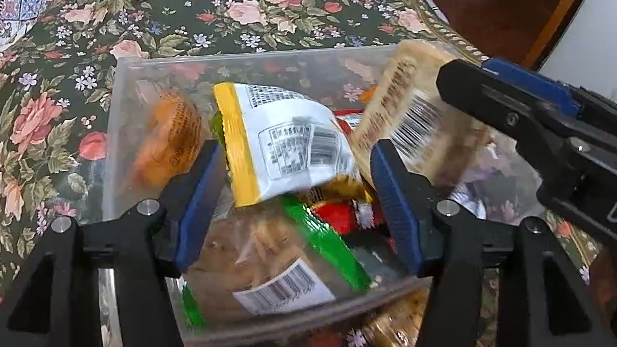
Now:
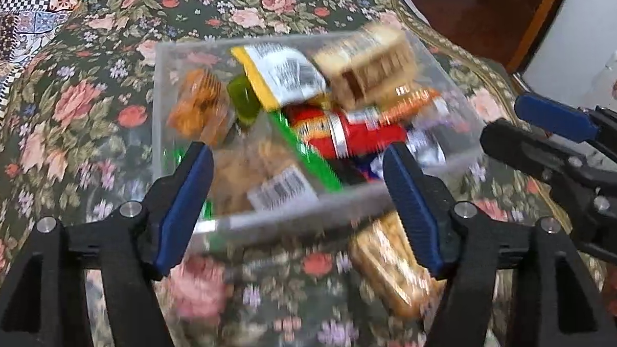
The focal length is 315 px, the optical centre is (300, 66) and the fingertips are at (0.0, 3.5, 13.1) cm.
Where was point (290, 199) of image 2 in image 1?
[294, 300]
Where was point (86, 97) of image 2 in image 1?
[45, 116]
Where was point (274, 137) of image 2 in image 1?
[271, 212]
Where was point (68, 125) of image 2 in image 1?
[24, 151]
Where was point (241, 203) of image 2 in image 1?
[227, 303]
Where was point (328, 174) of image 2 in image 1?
[348, 259]
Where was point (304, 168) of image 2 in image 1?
[314, 254]
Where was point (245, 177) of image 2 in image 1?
[232, 268]
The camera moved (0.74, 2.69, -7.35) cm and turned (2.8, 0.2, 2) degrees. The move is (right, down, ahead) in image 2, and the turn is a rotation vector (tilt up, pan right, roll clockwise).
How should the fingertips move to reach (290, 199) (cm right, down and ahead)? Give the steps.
In image 1: (294, 300)
Lens distortion: too large to triangulate
Depth by eye ≈ 17.2 cm
Right of the camera ≈ -0.6 cm
Down from the camera ≈ 7.8 cm
Offset = (right, down, depth) - fingertips = (-0.6, 7.8, 17.2) - (0.0, 3.5, 13.1) = (-0.6, 4.3, 4.1) cm
Between the fingers? no
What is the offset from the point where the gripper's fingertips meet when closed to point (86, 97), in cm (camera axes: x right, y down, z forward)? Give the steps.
In image 1: (45, 116)
Lens distortion: too large to triangulate
Depth by eye ≈ 26.6 cm
Right of the camera ≈ -21.9 cm
Down from the camera ≈ 3.2 cm
Offset = (right, down, depth) - fingertips = (-21.9, 3.2, 26.6) - (0.0, 3.5, 13.1) = (-21.9, -0.3, 13.5) cm
Between the fingers? no
